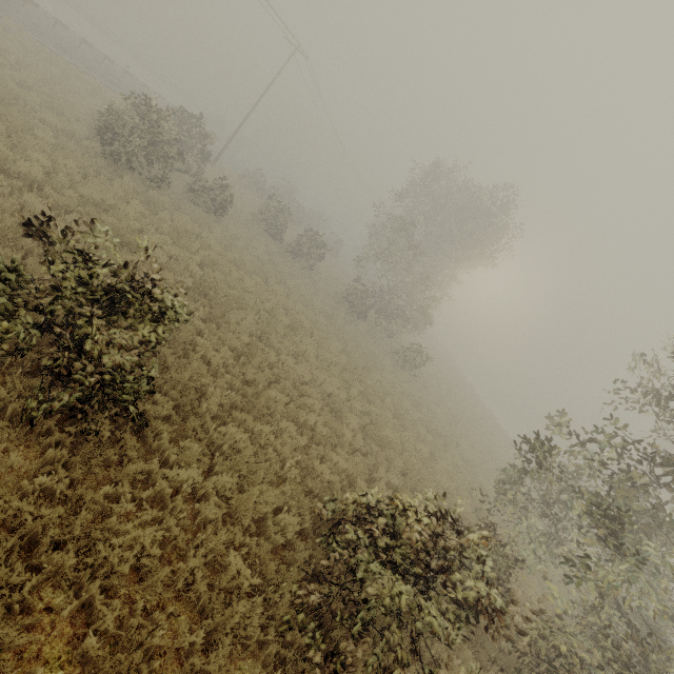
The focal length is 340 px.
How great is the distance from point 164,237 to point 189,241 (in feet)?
3.91

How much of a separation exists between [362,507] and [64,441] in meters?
5.32

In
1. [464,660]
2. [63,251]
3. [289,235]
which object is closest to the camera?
[63,251]

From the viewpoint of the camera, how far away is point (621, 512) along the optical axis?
6250mm

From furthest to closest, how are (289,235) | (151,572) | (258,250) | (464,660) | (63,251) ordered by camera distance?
(289,235), (258,250), (464,660), (151,572), (63,251)

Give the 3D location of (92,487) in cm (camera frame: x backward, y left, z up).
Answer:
(-496, 360, -221)

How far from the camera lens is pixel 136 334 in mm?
4957

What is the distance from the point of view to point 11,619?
352 cm

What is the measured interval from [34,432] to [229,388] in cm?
436

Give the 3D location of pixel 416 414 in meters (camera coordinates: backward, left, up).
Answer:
(-17.12, -4.04, -3.93)

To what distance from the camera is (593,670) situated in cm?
638

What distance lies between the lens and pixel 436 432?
17.8 m

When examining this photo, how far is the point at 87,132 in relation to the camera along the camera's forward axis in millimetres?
14062

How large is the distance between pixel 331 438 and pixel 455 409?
17875mm

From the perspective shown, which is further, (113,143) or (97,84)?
(97,84)

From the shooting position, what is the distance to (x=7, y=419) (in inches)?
187

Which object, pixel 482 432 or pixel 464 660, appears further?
pixel 482 432

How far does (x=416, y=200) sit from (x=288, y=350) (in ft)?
62.6

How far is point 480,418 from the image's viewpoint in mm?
32094

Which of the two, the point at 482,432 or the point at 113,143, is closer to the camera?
the point at 113,143
